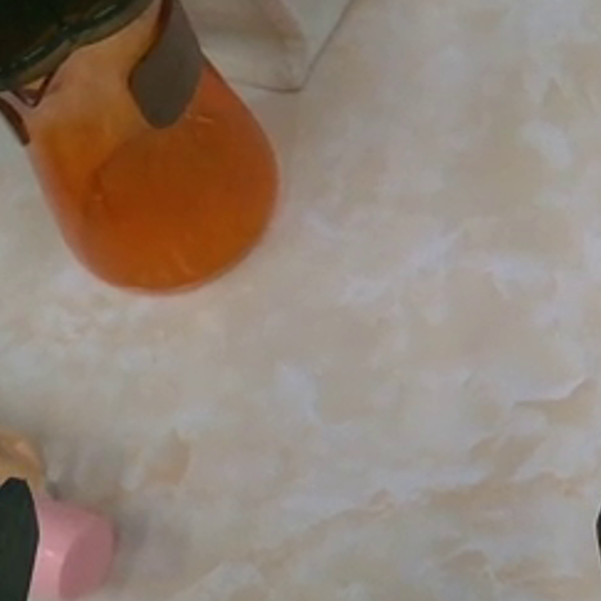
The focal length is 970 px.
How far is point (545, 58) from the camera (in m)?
0.390
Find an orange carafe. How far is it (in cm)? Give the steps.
Location: (161, 206)
Edge pixels: (56, 220), (241, 100)
Apparent span = √((241 - 56)² + (220 - 100)²) = 221 px
Actual span ≈ 7.9 cm
Depth = focal length · actual span / apparent span = 970 · 7.9 / 221 = 34.7 cm
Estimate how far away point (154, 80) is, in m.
0.299
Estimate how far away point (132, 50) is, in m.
0.282
